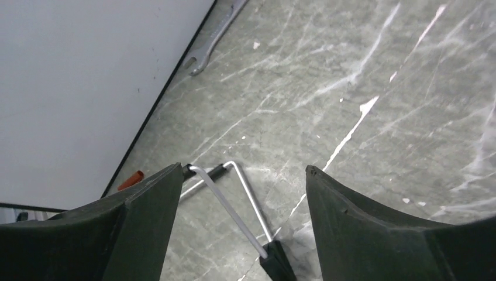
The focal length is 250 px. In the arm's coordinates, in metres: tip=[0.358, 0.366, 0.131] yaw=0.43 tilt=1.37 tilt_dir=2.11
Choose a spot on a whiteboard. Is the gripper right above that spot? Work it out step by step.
Whiteboard: at (92, 52)
Going straight down, the gripper lands at: (304, 208)
Gap right in the image: about -0.222 m
Gap up in the image: about 0.193 m
Image right, in the arm's axes = (cos(yaw), sin(yaw)) = (cos(0.43), sin(0.43)) = (0.909, 0.417)
Image up, in the arm's axes = (-sin(yaw), cos(yaw)) = (-0.417, 0.909)
Move = gap right * image right + gap up * image up = -0.222 * (0.909, 0.417) + 0.193 * (-0.417, 0.909) = (-0.282, 0.083) m
Target = tip + move = (0.358, 0.366) + (-0.282, 0.083) = (0.076, 0.449) m
Distance to move = sqrt((-0.282)^2 + 0.083^2) = 0.294 m
Lined up (within 0.02 m)? 0.294 >= 0.02, so no
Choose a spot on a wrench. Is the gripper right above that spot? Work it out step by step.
Wrench: at (197, 58)
Going straight down, the gripper lands at: (304, 208)
Gap right in the image: about -0.145 m
Gap up in the image: about 0.239 m
Image right, in the arm's axes = (cos(yaw), sin(yaw)) = (cos(0.43), sin(0.43)) = (0.909, 0.417)
Image up, in the arm's axes = (-sin(yaw), cos(yaw)) = (-0.417, 0.909)
Move = gap right * image right + gap up * image up = -0.145 * (0.909, 0.417) + 0.239 * (-0.417, 0.909) = (-0.231, 0.157) m
Target = tip + move = (0.358, 0.366) + (-0.231, 0.157) = (0.127, 0.523) m
Distance to move = sqrt((-0.231)^2 + 0.157^2) = 0.279 m
Lined up (within 0.02 m)? 0.279 >= 0.02, so no
